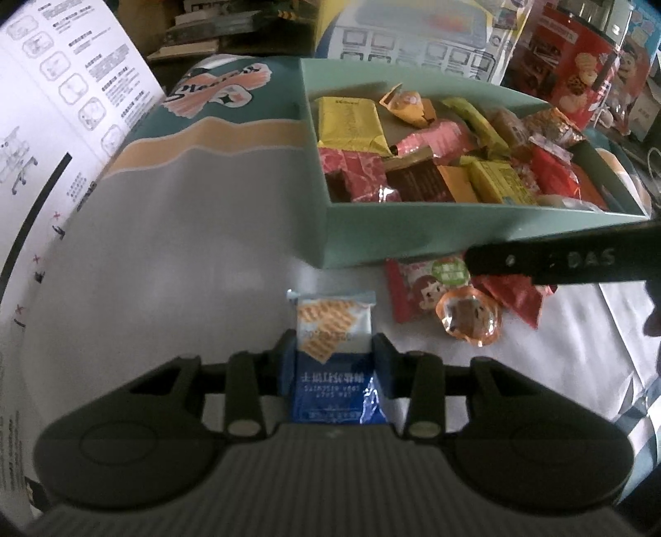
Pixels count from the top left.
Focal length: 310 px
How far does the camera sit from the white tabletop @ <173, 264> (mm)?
189 mm.
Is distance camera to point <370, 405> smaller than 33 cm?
Yes.
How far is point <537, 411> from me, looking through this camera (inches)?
2.2 in.
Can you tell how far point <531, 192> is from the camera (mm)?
260 mm.
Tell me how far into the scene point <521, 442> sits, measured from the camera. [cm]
4.8 cm.
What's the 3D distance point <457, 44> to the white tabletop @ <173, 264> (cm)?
47.4 cm.
